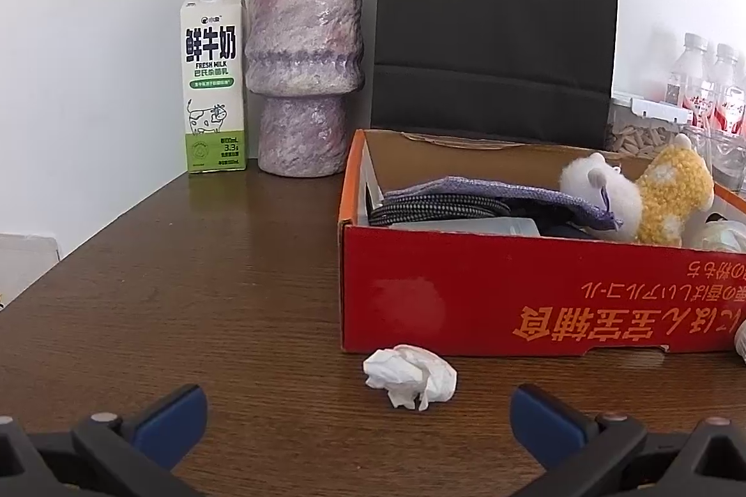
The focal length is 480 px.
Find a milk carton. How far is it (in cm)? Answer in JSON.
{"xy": [213, 9], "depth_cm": 46.0}
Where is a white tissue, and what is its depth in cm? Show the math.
Position in the image: (408, 372)
Edges: (363, 369), (455, 384)
Size in the image = √((455 - 363)² + (384 - 369)²) = 93 px
Actual size ≈ 4.1 cm
Distance = focal length · actual size / size in the image = 480 · 4.1 / 93 = 21.2 cm
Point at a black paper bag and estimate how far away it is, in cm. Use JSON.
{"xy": [497, 0], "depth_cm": 41.5}
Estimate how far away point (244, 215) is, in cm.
42.0
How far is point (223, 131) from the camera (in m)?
0.53
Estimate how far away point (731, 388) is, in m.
0.21
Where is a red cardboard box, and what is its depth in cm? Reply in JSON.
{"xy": [465, 294], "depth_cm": 21.9}
